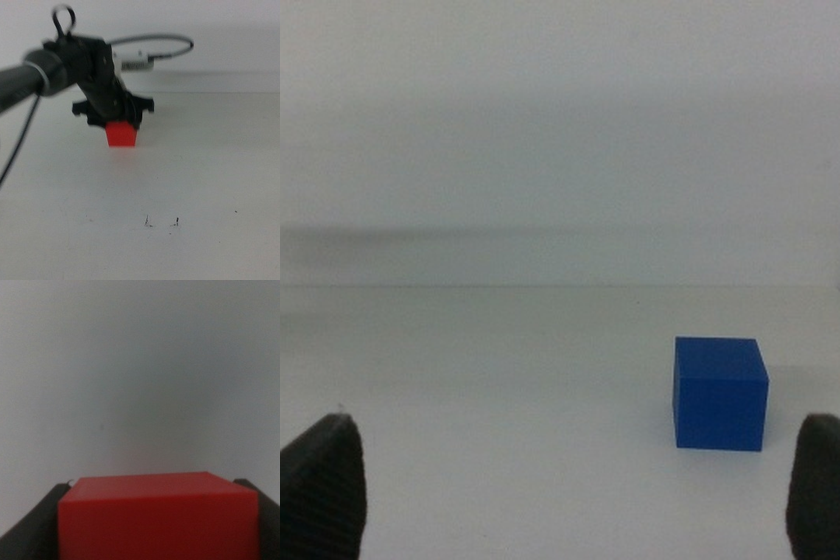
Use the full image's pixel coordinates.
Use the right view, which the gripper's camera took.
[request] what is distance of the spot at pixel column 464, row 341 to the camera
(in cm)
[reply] 56.5
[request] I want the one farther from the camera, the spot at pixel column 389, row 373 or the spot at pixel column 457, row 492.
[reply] spot at pixel column 389, row 373
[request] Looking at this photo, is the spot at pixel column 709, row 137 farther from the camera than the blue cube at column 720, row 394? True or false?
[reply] true
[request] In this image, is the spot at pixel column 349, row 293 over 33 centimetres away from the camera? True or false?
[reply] true
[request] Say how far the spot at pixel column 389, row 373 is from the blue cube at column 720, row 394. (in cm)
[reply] 24.4
